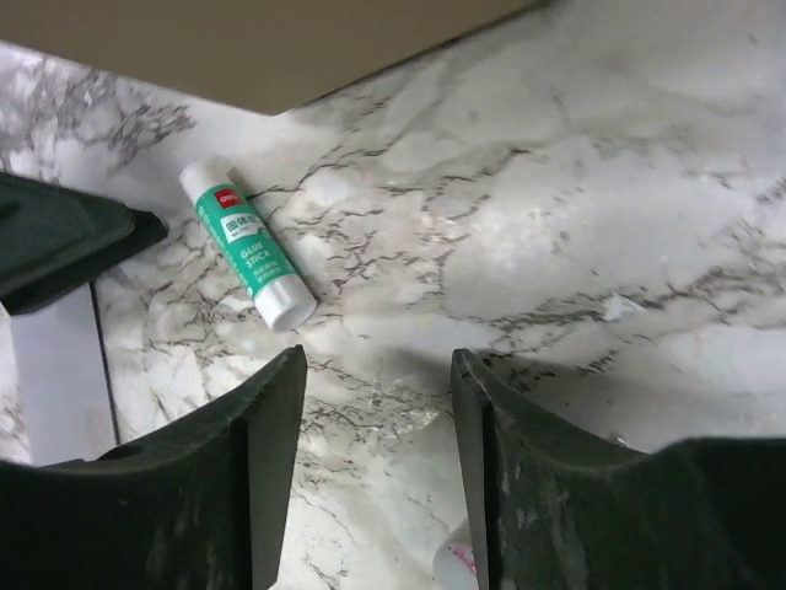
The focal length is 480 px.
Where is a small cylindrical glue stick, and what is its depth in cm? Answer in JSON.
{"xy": [285, 304], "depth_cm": 17.1}
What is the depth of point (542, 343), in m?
0.140
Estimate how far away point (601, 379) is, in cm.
13.2
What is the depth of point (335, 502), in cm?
18.4
